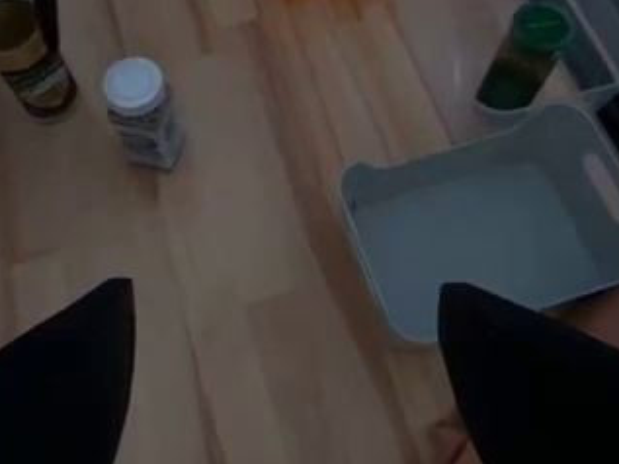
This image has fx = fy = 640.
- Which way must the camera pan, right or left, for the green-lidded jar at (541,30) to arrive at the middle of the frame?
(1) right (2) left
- 1
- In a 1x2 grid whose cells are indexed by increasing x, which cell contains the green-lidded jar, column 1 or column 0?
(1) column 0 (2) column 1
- 2
